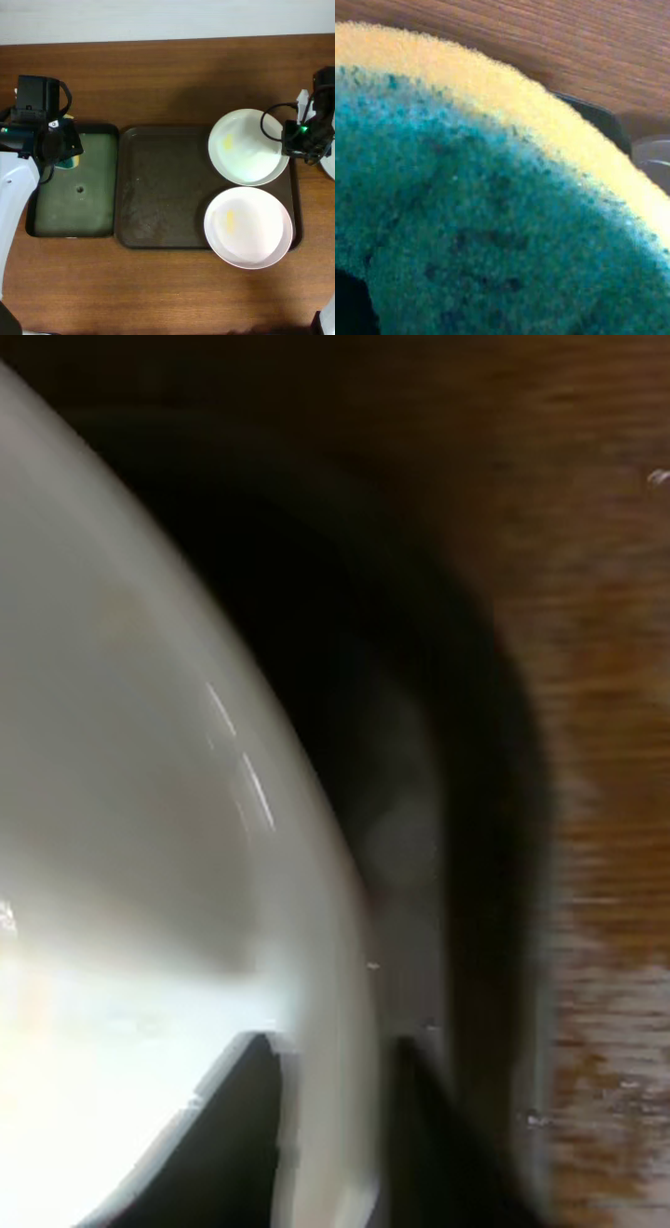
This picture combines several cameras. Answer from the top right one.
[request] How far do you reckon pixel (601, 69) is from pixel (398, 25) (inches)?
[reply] ~5.3 inches.
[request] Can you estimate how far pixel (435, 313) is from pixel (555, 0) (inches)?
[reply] ~10.4 inches.
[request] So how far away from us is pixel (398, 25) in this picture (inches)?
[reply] ~10.3 inches.
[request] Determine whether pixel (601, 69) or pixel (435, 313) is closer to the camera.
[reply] Pixel (435, 313).
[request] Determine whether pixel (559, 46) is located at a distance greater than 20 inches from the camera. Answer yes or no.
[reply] No.
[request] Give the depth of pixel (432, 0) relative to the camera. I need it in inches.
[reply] ~10.6 inches.
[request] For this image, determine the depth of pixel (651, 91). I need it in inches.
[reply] ~11.8 inches.
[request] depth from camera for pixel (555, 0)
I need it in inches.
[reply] ~11.4 inches.
